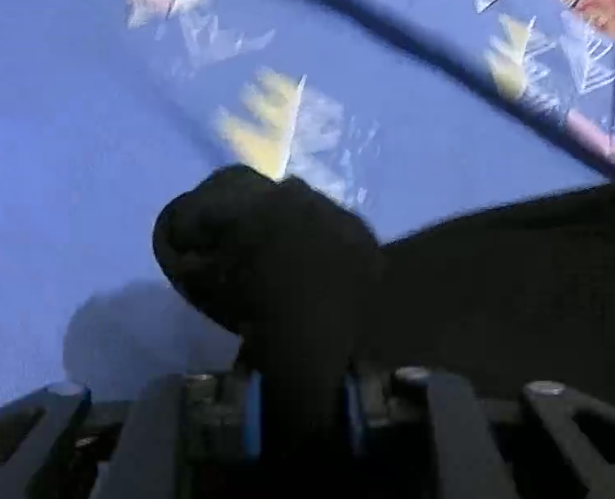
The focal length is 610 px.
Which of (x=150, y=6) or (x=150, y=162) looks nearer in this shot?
(x=150, y=162)

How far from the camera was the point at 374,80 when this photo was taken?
488mm

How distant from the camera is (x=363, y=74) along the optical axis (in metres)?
0.485

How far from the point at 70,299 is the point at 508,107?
475mm

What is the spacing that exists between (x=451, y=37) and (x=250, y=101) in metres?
0.273

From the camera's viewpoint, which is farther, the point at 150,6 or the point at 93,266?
the point at 150,6

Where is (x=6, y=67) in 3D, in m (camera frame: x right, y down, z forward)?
(-0.180, -0.105, 0.317)

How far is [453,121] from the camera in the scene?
507 mm

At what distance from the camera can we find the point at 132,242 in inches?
11.19

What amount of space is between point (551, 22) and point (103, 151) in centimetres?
54.9

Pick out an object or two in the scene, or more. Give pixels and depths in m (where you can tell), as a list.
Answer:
- black pants [454, 280]
- blue bedsheet [31, 133]: 0.297 m

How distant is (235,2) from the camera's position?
1.544ft

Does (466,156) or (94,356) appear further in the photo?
(466,156)

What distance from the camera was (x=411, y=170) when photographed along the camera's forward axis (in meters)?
0.421

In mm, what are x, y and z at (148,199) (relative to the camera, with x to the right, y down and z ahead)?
(-82, -25, 306)

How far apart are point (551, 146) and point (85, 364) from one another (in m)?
0.509

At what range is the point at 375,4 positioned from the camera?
1.793ft

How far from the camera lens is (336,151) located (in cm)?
39.5
